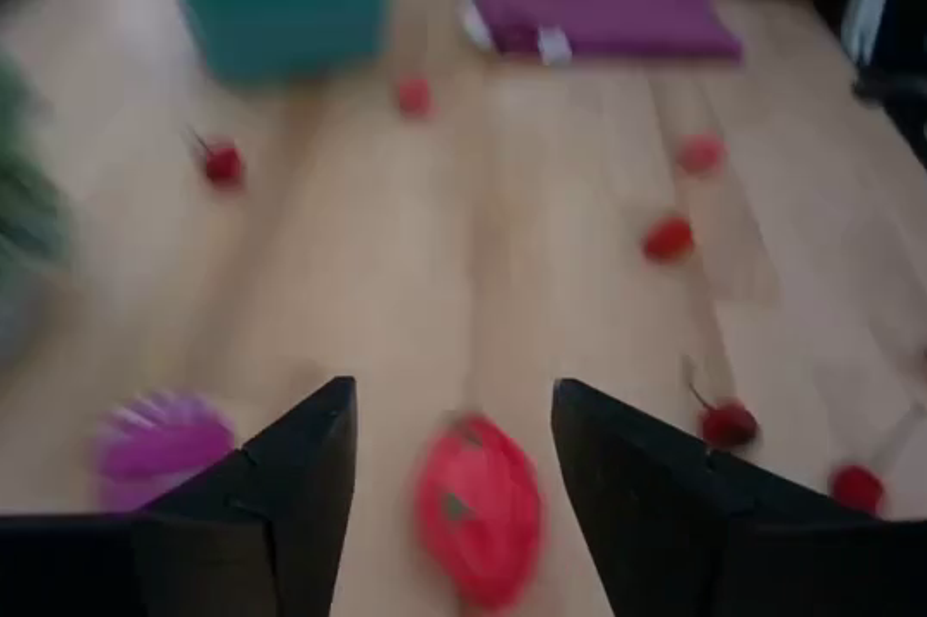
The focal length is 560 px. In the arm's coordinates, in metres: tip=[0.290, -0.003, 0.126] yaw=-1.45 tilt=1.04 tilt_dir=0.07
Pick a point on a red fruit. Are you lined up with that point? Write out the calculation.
Red fruit: at (478, 505)
Spot straight below the gripper: (396, 585)
Gap right in the picture ≈ 0.025 m
Gap up in the picture ≈ 0.017 m
Picture right, in the arm's axes = (cos(yaw), sin(yaw)) = (cos(-1.45), sin(-1.45)) = (0.121, -0.993)
Picture up, in the arm's axes = (-sin(yaw), cos(yaw)) = (0.993, 0.121)
Move = gap right × picture right + gap up × picture up = 0.025 × (0.121, -0.993) + 0.017 × (0.993, 0.121) = (0.020, -0.023) m
New position = tip + move = (0.290, -0.003) + (0.020, -0.023) = (0.310, -0.026) m
Length of the move = √(0.020² + (-0.023)²) = 0.030 m
Lined up (within 0.02 m)? 0.030 ≥ 0.02, so no
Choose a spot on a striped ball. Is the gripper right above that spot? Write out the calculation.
Striped ball: at (161, 450)
Spot straight below the gripper: (396, 585)
Gap right in the picture ≈ -0.087 m
Gap up in the picture ≈ 0.031 m
Picture right, in the arm's axes = (cos(yaw), sin(yaw)) = (cos(-1.45), sin(-1.45)) = (0.121, -0.993)
Picture up, in the arm's axes = (-sin(yaw), cos(yaw)) = (0.993, 0.121)
Move = gap right × picture right + gap up × picture up = -0.087 × (0.121, -0.993) + 0.031 × (0.993, 0.121) = (0.020, 0.090) m
New position = tip + move = (0.290, -0.003) + (0.020, 0.090) = (0.310, 0.087) m
Length of the move = √(0.020² + 0.090²) = 0.092 m
Lined up (within 0.02 m)? 0.092 ≥ 0.02, so no
